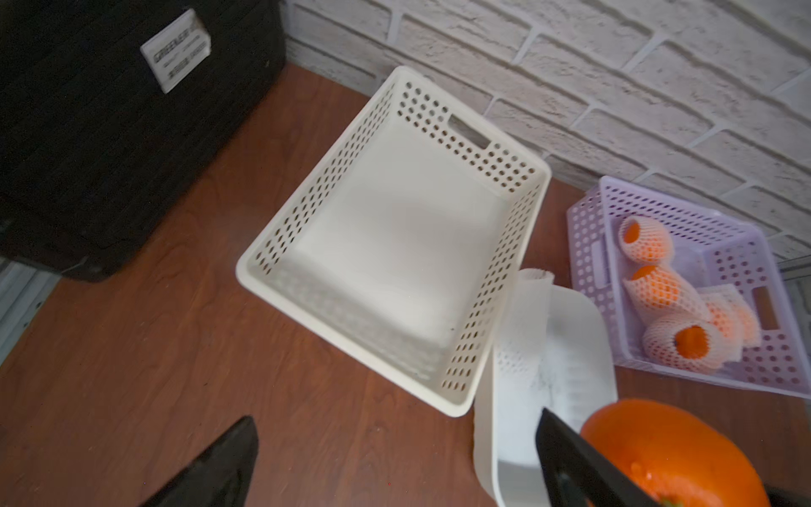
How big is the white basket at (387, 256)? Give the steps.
True size ≈ 25.9 cm
Opposite edges: (314, 169), (506, 294)
Apparent size = √((506 - 314)² + (294 - 169)²) = 229 px
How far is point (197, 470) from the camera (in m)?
0.070
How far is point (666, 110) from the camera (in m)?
0.408
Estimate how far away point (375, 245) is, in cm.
39.4
